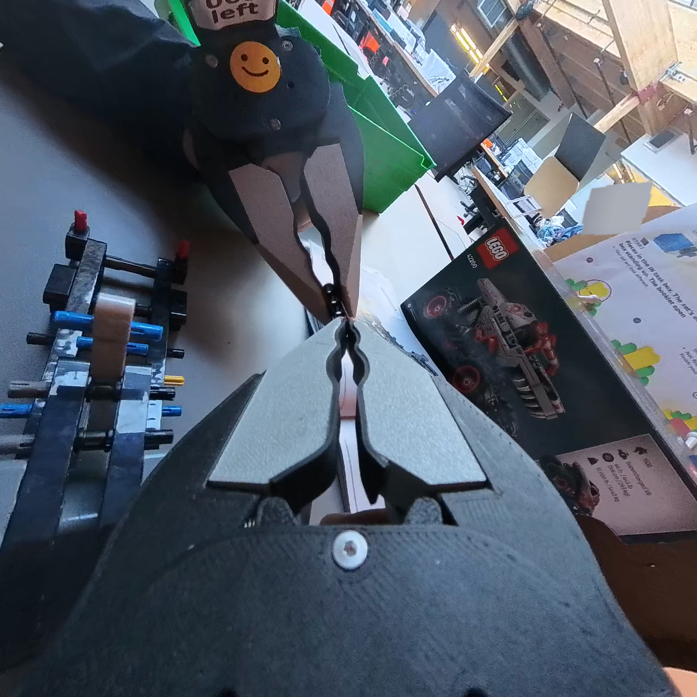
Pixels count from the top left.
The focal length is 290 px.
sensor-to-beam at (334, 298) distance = 172 millimetres
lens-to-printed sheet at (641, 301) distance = 322 millimetres
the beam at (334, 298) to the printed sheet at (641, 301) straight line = 364 millimetres
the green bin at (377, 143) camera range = 339 millimetres
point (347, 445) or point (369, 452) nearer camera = point (369, 452)
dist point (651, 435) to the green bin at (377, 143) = 367 millimetres
